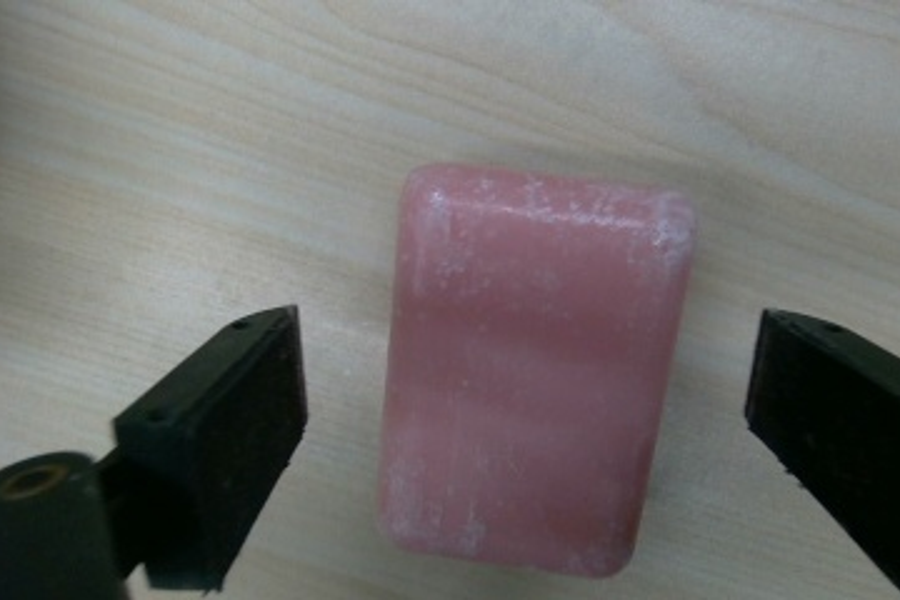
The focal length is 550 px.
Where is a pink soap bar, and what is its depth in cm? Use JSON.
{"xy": [546, 258], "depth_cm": 9.3}
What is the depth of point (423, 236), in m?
0.094
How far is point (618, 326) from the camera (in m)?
0.094
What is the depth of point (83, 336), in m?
0.136
